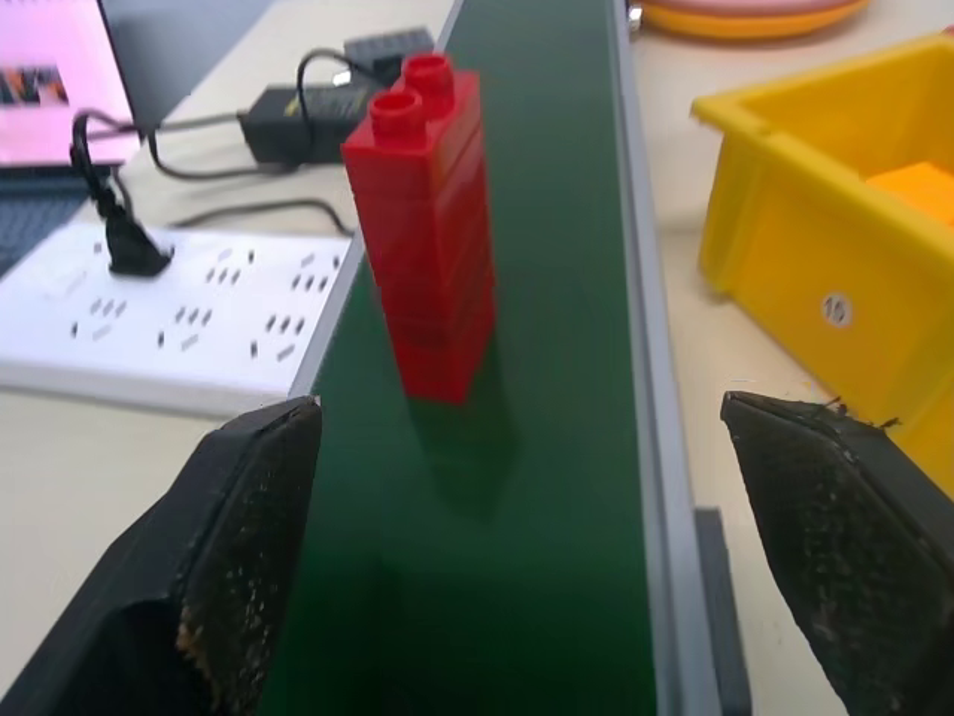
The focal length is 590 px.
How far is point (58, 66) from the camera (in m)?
0.733
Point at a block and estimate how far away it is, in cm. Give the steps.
Location: (425, 248)
Edge pixels: (407, 60), (433, 399)
Size in pixels = sqrt((433 - 407)^2 + (399 - 60)^2) = 340 px
Real size ≈ 7.5 cm
Distance from the camera = focal length * real size / size in pixels = 590 * 7.5 / 340 = 13.0 cm
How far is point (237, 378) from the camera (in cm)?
24.0
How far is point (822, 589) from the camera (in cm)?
7.3
